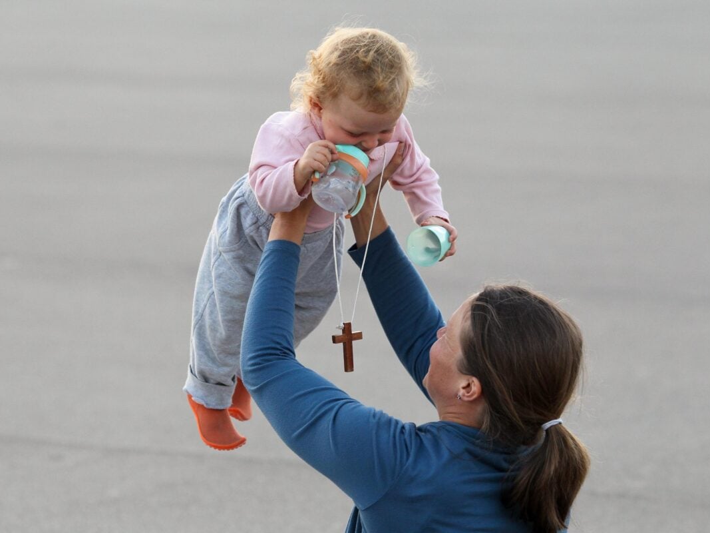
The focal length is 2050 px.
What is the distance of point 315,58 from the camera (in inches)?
164

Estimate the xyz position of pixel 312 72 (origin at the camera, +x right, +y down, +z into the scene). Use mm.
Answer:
(-88, -399, 4207)

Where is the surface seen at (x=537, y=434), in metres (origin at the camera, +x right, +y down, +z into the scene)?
(0.38, 0.35, 4.24)

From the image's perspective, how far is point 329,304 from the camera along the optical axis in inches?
199

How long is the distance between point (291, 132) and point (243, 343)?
474 millimetres

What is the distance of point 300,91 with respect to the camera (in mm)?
4366

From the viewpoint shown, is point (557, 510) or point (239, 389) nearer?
point (557, 510)

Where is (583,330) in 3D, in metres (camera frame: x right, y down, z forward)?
(1.24, 0.35, 11.05)

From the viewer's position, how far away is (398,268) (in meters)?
4.96

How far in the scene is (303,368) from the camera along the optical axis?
14.0 feet

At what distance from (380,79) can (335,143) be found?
11.2 inches

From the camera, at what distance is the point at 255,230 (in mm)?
4612

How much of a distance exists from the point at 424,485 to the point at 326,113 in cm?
80

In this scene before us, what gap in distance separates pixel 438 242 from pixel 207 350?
71 cm

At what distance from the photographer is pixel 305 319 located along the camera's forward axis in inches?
199

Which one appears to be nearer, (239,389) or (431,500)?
(431,500)

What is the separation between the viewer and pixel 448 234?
4.65 m

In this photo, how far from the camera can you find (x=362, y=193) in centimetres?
442

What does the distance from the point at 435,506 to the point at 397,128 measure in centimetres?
96

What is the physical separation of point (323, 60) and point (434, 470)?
85cm
